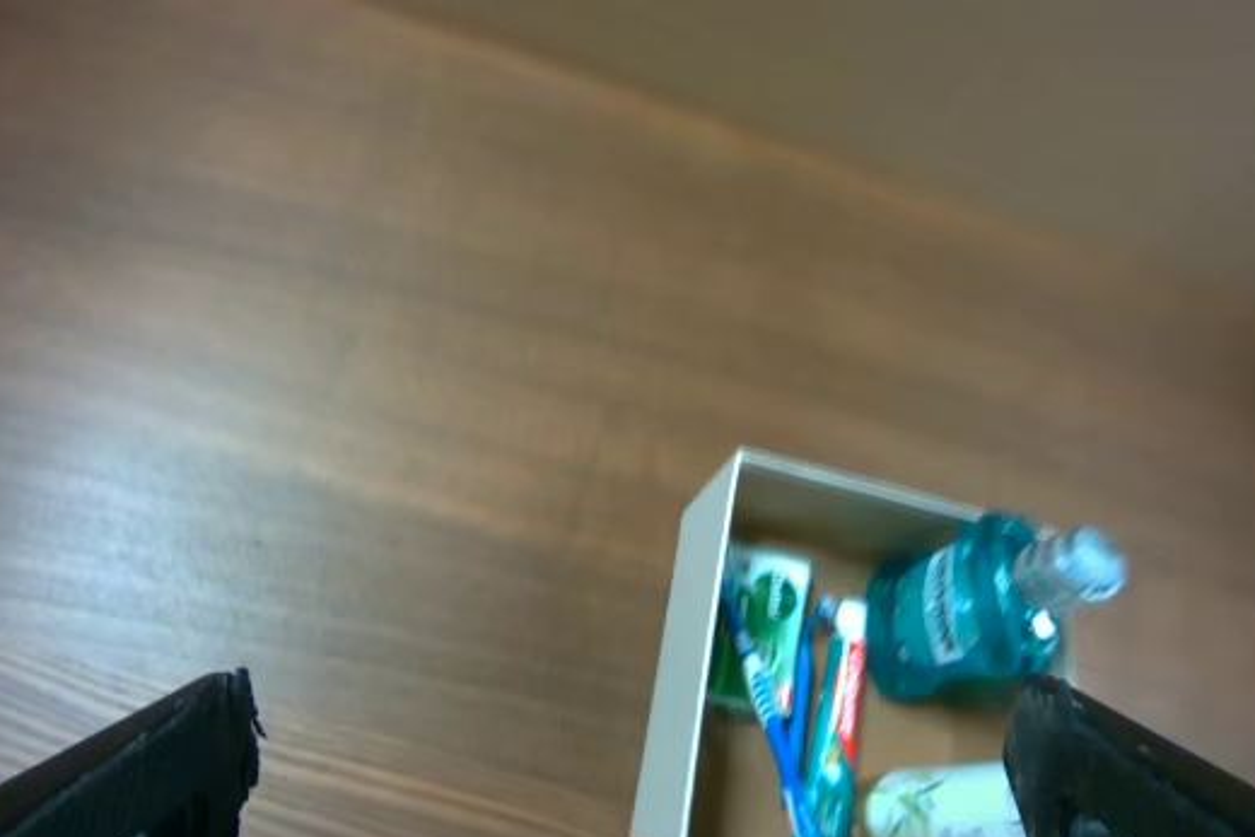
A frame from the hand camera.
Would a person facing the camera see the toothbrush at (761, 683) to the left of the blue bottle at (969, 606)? no
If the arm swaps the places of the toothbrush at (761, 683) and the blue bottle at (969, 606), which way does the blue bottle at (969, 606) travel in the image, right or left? left
